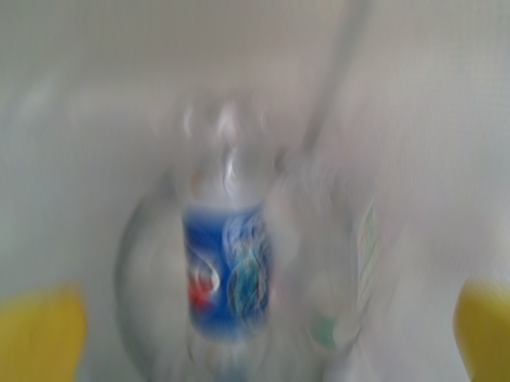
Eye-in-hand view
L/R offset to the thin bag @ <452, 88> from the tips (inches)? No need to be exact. 3 to the right
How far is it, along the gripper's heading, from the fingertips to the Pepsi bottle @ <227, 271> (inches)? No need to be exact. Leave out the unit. 4
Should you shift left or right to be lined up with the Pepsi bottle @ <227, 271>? left
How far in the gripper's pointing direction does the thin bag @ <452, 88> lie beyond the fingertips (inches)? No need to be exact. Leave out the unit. 3
